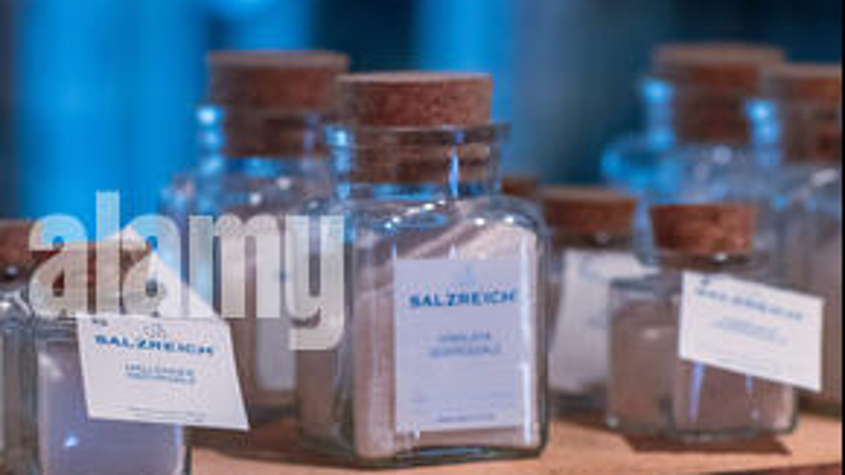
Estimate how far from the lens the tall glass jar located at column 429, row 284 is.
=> about 84.4 cm
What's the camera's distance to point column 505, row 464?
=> about 86.4 cm
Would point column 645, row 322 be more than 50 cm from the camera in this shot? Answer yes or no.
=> yes
